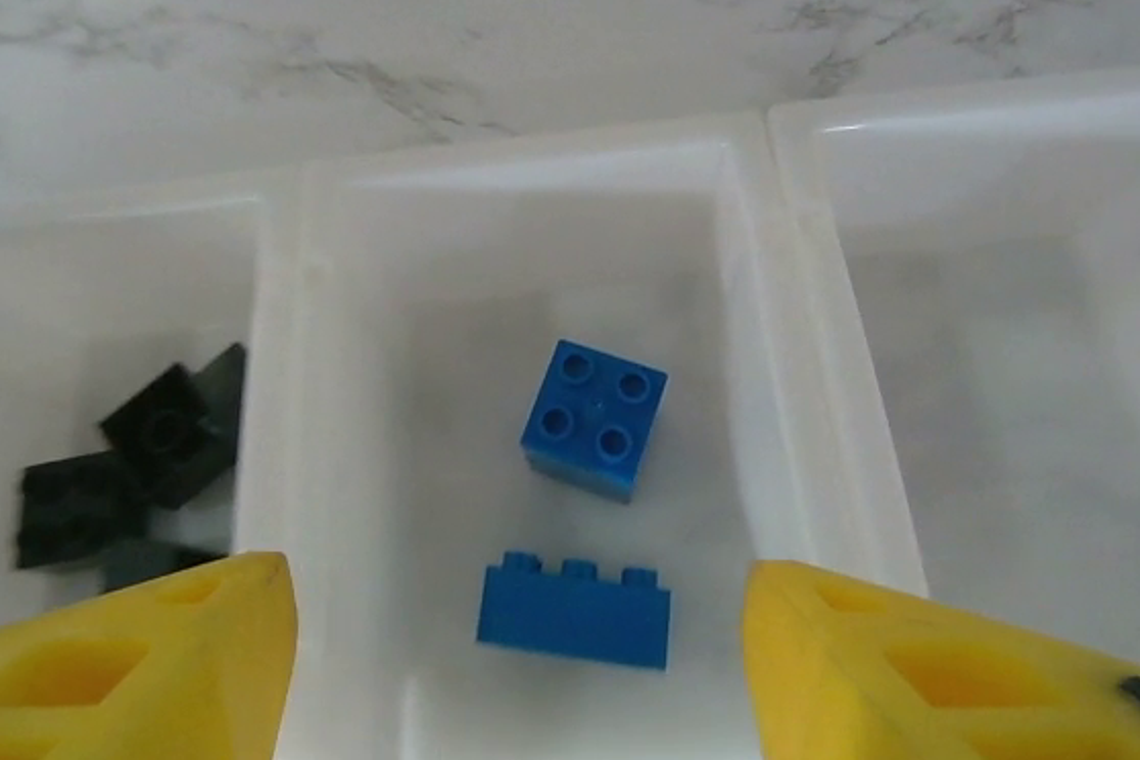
[request] Is it false that the marble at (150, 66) sits left of the photo's centre?
[reply] no
[request] If the marble were mistakenly moved to exactly where the blue lego at (566, 613) is, would it shift to the right or left?
[reply] right
[request] In image coordinates where y increases downward, which object has the bigger y value: the marble or the blue lego at (566, 613)?
[reply] the blue lego
